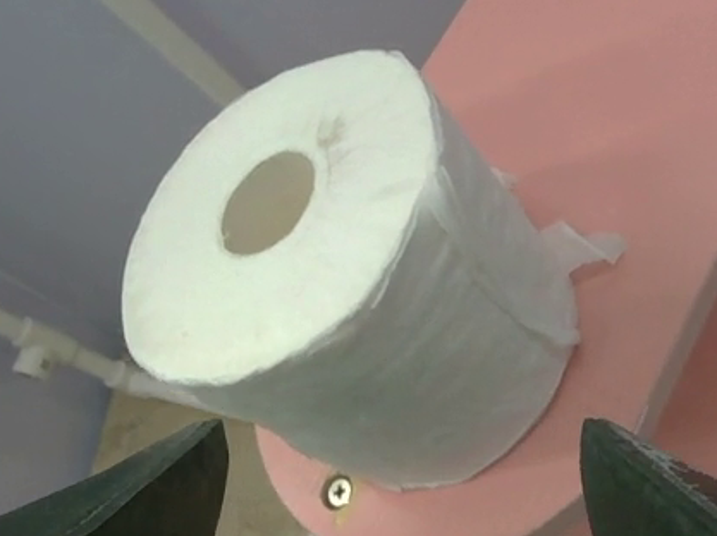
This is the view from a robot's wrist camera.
The white roll is approximately 10 cm in width.
